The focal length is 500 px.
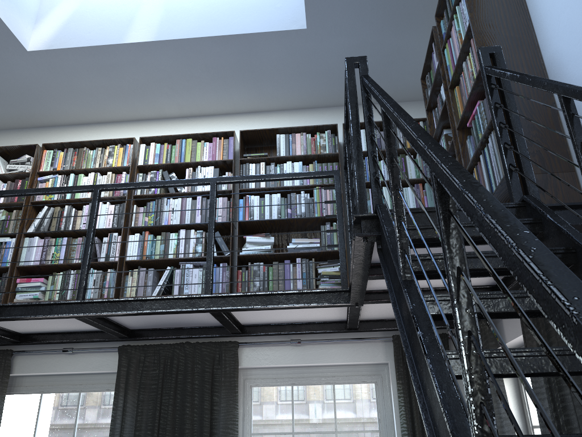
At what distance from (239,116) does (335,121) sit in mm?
918

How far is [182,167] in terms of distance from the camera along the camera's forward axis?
14.4 ft

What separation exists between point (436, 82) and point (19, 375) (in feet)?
12.9

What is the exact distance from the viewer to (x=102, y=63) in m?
4.15

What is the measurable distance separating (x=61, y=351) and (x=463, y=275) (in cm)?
390

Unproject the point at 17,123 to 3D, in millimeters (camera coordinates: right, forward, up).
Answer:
(-2669, 4912, 726)

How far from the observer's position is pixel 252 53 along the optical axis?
409cm

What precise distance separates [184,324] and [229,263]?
59cm

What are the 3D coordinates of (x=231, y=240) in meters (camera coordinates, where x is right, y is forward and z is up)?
(-0.47, 3.98, -0.34)

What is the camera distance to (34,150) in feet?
15.2

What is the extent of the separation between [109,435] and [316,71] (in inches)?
128

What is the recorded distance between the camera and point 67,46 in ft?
13.1

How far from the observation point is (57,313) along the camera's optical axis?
3.18m

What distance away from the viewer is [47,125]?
16.2ft

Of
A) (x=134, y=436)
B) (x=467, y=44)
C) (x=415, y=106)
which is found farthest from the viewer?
(x=415, y=106)

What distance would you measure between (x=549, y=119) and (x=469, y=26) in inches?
25.6

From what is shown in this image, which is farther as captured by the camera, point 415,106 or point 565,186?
point 415,106

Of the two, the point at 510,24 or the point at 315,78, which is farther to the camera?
the point at 315,78

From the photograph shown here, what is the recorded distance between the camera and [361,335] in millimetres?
3863

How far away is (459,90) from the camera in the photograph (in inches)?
114

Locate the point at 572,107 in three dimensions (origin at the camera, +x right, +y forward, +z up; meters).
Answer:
(0.87, 1.56, 0.28)

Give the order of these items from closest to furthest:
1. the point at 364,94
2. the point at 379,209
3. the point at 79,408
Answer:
the point at 379,209, the point at 364,94, the point at 79,408

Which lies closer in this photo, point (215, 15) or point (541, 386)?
point (541, 386)
